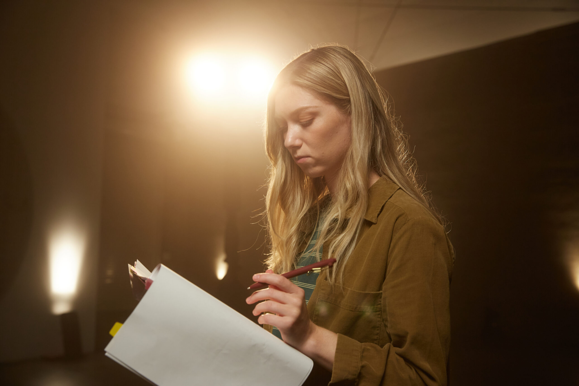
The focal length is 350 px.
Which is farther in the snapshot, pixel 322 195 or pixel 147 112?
pixel 147 112

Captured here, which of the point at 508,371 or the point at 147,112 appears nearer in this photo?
the point at 508,371

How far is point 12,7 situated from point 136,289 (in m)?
2.29

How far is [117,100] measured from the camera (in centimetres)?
207

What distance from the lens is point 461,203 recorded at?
5.75 ft

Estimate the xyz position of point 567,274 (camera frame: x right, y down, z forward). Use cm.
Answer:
(126, 37, 157)

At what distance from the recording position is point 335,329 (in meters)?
0.66

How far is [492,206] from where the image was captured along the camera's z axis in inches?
66.6

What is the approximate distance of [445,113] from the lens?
183 centimetres

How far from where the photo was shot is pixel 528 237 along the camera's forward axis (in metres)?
1.63

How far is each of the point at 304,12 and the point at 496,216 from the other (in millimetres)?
1572

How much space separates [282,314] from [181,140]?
1742 mm

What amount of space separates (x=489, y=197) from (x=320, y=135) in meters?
1.30

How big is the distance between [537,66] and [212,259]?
77.0 inches

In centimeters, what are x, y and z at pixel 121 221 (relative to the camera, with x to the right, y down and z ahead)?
(-97, 16, 200)

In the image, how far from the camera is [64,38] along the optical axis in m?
2.05

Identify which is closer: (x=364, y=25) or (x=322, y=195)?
(x=322, y=195)

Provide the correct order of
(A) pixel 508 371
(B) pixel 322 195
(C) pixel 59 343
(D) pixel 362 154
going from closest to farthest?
(D) pixel 362 154 < (B) pixel 322 195 < (A) pixel 508 371 < (C) pixel 59 343

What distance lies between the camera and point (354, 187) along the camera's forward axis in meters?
0.77

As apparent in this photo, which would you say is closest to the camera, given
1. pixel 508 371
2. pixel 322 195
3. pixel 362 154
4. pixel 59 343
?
pixel 362 154

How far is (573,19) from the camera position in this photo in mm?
1664

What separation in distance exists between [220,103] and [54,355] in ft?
5.59

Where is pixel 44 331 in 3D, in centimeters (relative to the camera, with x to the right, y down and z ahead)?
(-135, 76, 191)
